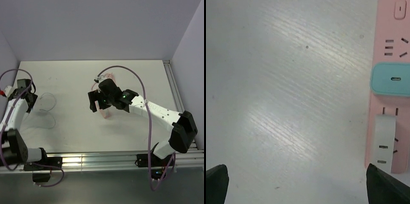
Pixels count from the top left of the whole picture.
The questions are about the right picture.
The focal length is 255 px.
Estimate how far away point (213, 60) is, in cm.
33.7
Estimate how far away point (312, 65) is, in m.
0.30
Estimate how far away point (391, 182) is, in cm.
11.1
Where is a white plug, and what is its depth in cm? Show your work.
Location: (385, 138)
Edges: (373, 142), (394, 144)
Apparent size = √((394 - 373)² + (144 - 142)²) = 21 px
Real size ≈ 1.7 cm
Depth = focal length × real size / apparent size = 255 × 1.7 / 21 = 20.6 cm
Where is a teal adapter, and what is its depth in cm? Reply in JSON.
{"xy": [396, 80], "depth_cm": 21.6}
